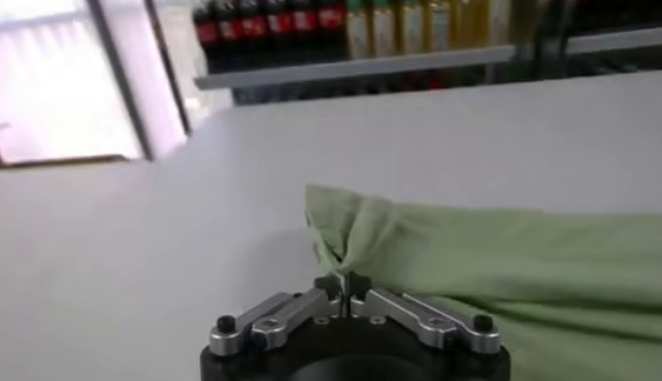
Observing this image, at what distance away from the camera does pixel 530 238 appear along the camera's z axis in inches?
11.11

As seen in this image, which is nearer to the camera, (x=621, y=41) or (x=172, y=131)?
(x=621, y=41)

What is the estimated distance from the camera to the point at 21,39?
1767 millimetres

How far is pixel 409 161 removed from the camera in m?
0.40

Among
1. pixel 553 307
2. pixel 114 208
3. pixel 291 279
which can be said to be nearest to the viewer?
pixel 553 307

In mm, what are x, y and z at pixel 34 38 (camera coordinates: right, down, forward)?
(-1398, -717, 1760)

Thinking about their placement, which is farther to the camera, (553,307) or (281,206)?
(281,206)

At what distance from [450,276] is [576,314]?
2.88 inches

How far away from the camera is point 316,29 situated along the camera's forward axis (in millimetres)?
1064

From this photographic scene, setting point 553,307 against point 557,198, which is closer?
point 553,307

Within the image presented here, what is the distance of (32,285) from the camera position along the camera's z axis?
0.30 metres

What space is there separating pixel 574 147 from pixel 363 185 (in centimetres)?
21.6

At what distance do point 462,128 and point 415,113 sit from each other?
7.5 centimetres

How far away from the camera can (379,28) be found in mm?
1045

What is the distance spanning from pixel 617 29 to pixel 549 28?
0.23m

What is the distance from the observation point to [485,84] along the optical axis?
1.25m

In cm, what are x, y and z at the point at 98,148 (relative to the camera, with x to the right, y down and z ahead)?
(-126.1, -22.6, 204.4)

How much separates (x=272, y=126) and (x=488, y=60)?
30.18 inches

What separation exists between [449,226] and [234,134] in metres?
0.33

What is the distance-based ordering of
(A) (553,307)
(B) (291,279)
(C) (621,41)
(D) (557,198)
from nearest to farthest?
(A) (553,307), (B) (291,279), (D) (557,198), (C) (621,41)

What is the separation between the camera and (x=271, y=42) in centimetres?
109.4

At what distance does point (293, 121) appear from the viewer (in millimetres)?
535

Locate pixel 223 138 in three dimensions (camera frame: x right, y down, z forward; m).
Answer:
(-0.143, -0.070, 0.513)
